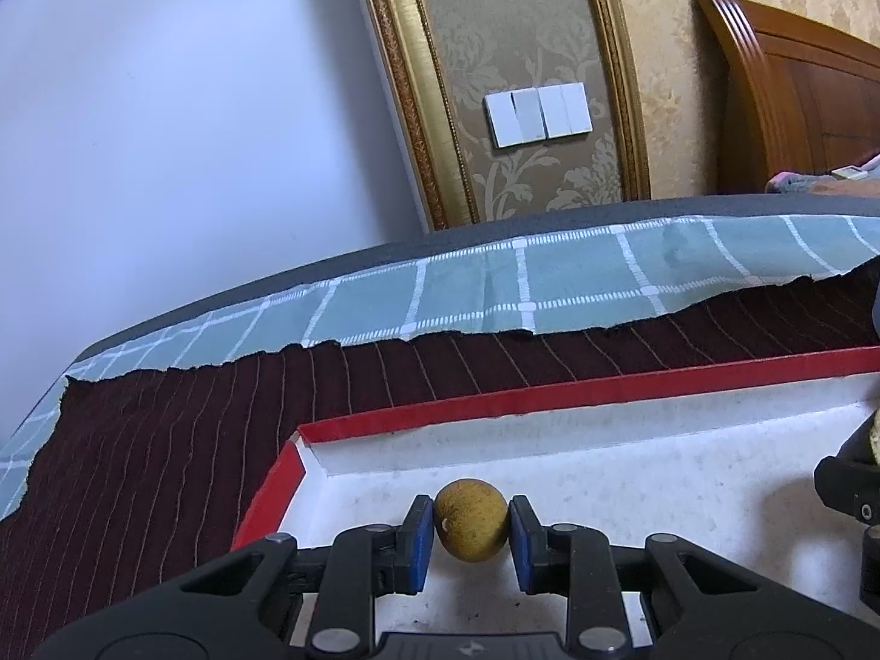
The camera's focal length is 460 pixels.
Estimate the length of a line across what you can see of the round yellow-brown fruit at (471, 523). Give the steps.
Actual span ≈ 2.9 cm
Edges: (471, 478), (471, 563)
Span in pixels = 563 − 478 = 85 px
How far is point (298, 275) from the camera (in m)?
0.500
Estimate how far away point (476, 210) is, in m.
0.695
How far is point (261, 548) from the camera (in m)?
0.089
